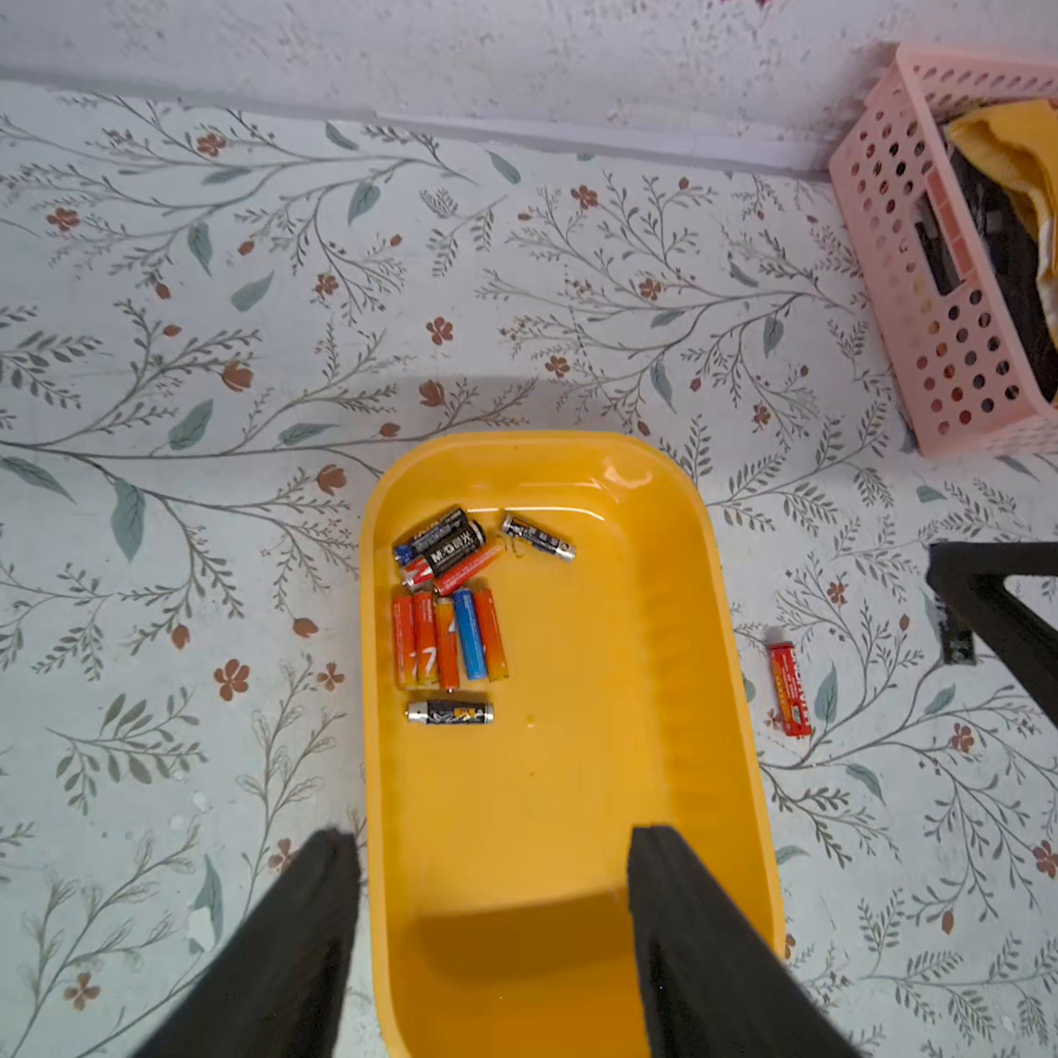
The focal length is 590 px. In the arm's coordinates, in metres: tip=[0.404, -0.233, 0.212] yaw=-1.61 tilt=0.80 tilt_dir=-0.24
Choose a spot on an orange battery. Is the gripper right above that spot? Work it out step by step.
Orange battery: at (481, 592)
Going straight down, the gripper lands at: (426, 771)
Gap right in the image ≈ 0.024 m
Gap up in the image ≈ 0.081 m
Image right, in the arm's axes = (cos(yaw), sin(yaw)) = (cos(-1.61), sin(-1.61)) = (-0.039, -0.999)
Image up, in the arm's axes = (-sin(yaw), cos(yaw)) = (0.999, -0.039)
Move = gap right * image right + gap up * image up = 0.024 * (-0.039, -0.999) + 0.081 * (0.999, -0.039) = (0.080, -0.027) m
Goal = tip + move = (0.404, -0.233) + (0.080, -0.027) = (0.484, -0.260) m
Length of the move = sqrt(0.080^2 + (-0.027)^2) = 0.084 m
Lined up (within 0.02 m)? 0.084 >= 0.02, so no
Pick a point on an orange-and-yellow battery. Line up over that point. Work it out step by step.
Orange-and-yellow battery: at (422, 600)
Going straight down, the gripper lands at: (426, 771)
Gap right in the image ≈ -0.006 m
Gap up in the image ≈ 0.075 m
Image right, in the arm's axes = (cos(yaw), sin(yaw)) = (cos(-1.61), sin(-1.61)) = (-0.039, -0.999)
Image up, in the arm's axes = (-sin(yaw), cos(yaw)) = (0.999, -0.039)
Move = gap right * image right + gap up * image up = -0.006 * (-0.039, -0.999) + 0.075 * (0.999, -0.039) = (0.075, 0.003) m
Goal = tip + move = (0.404, -0.233) + (0.075, 0.003) = (0.479, -0.230) m
Length of the move = sqrt(0.075^2 + 0.003^2) = 0.075 m
Lined up to begin with (within 0.02 m)? 0.075 >= 0.02, so no
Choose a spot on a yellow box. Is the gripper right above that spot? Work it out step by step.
Yellow box: at (505, 809)
Going straight down, the gripper lands at: (426, 771)
Gap right in the image ≈ 0.039 m
Gap up in the image ≈ -0.016 m
Image right, in the arm's axes = (cos(yaw), sin(yaw)) = (cos(-1.61), sin(-1.61)) = (-0.039, -0.999)
Image up, in the arm's axes = (-sin(yaw), cos(yaw)) = (0.999, -0.039)
Move = gap right * image right + gap up * image up = 0.039 * (-0.039, -0.999) + (-0.016) * (0.999, -0.039) = (-0.018, -0.038) m
Goal = tip + move = (0.404, -0.233) + (-0.018, -0.038) = (0.386, -0.271) m
Length of the move = sqrt((-0.018)^2 + (-0.038)^2) = 0.042 m
Lined up (within 0.02 m)? 0.042 >= 0.02, so no
